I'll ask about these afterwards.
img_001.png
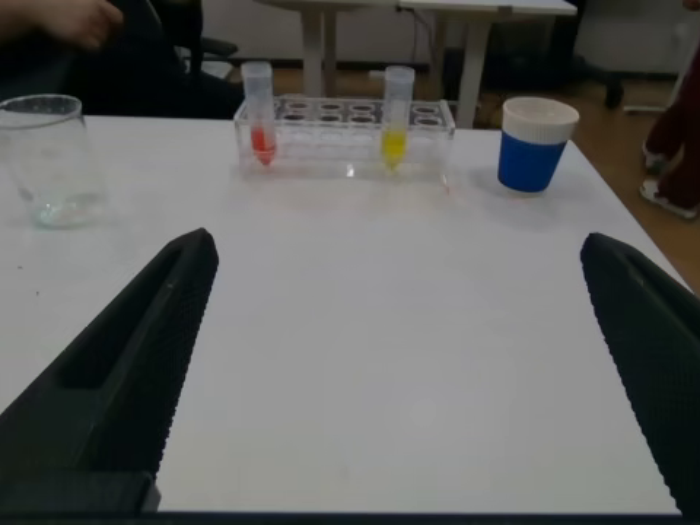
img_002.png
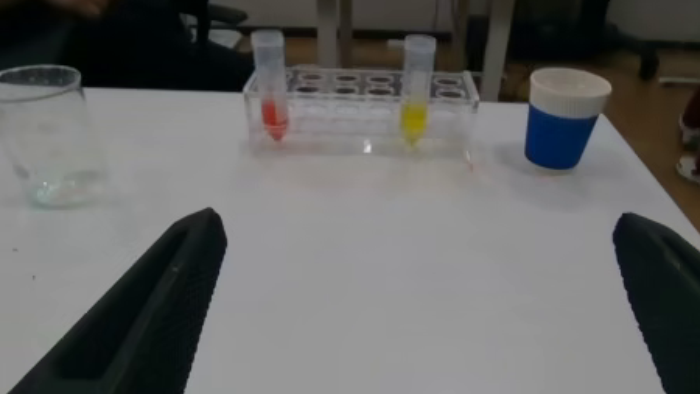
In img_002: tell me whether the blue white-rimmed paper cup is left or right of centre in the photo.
Right
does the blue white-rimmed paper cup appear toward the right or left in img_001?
Right
